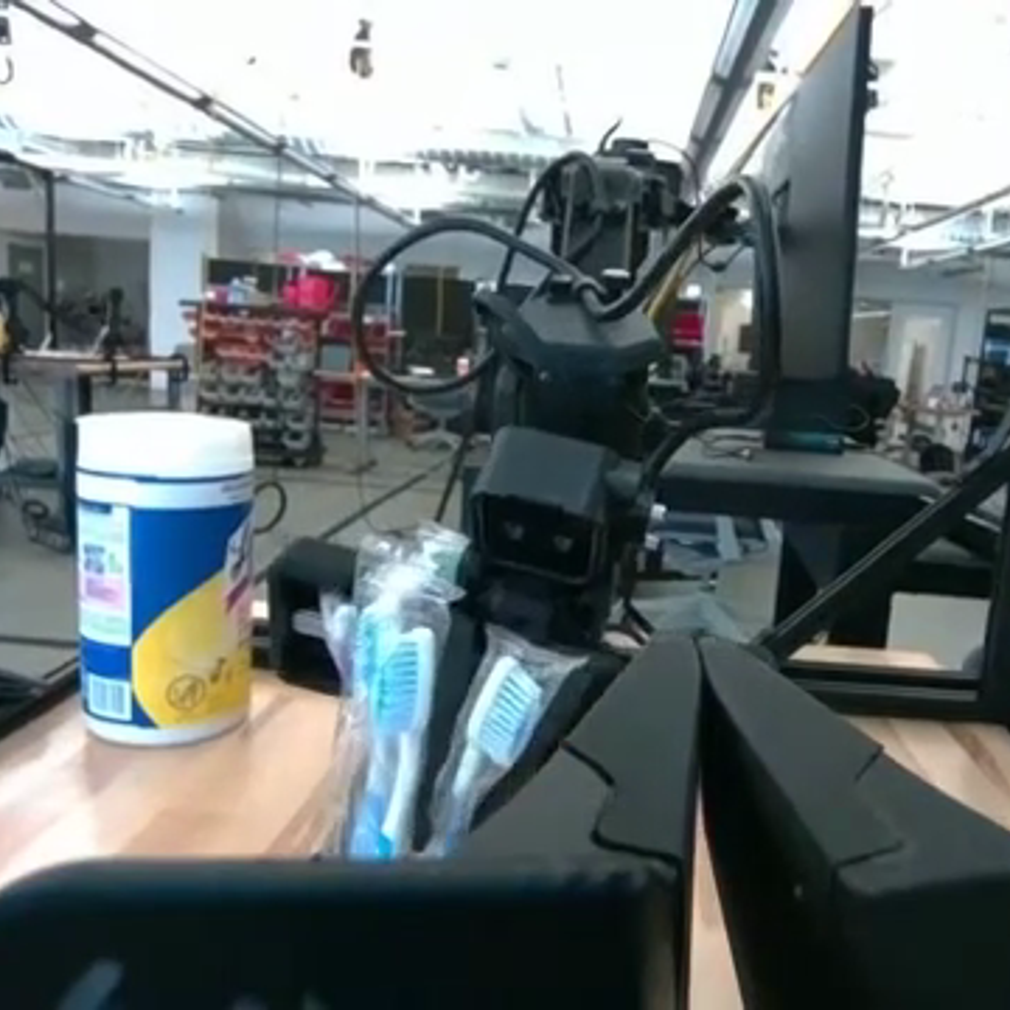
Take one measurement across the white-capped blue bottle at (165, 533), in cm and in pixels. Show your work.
Real span ~ 21.8 cm
Edges: (165, 413), (165, 744)
Apparent span = 744 - 413 = 331 px
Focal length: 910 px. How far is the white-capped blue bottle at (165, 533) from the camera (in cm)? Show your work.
Distance = focal length * real span / apparent span = 910 * 21.8 / 331 = 59.9 cm
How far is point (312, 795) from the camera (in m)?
0.556
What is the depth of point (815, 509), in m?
1.119
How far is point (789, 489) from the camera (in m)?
1.118
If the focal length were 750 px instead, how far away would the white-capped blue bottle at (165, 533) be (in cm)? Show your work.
Distance = focal length * real span / apparent span = 750 * 21.8 / 331 = 49.4 cm
